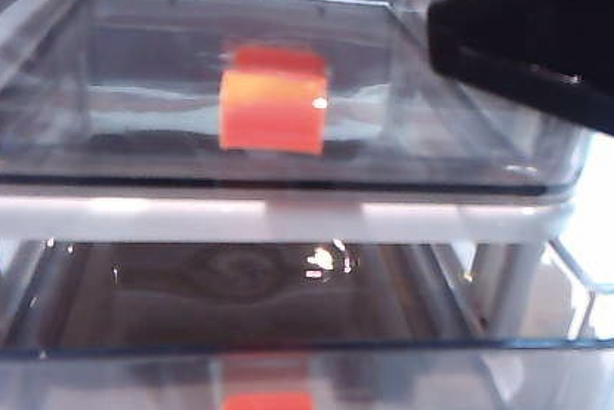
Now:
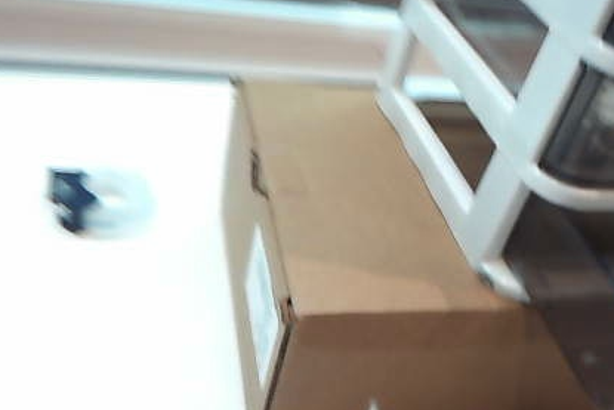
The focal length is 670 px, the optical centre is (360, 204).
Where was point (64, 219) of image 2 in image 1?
out of view
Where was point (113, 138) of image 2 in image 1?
out of view
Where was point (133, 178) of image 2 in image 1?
out of view
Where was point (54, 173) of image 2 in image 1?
out of view
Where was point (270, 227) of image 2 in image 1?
out of view
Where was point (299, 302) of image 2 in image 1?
out of view
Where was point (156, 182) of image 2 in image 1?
out of view
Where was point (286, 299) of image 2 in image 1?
out of view
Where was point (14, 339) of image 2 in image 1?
out of view
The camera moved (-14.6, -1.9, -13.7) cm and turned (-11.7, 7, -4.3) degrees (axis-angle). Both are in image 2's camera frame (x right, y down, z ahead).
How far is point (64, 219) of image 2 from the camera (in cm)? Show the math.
Match in image 1: out of view, so can't triangulate
Depth ~ 35.9 cm
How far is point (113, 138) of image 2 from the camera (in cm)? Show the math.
Match in image 1: out of view, so can't triangulate
Depth ~ 44.0 cm
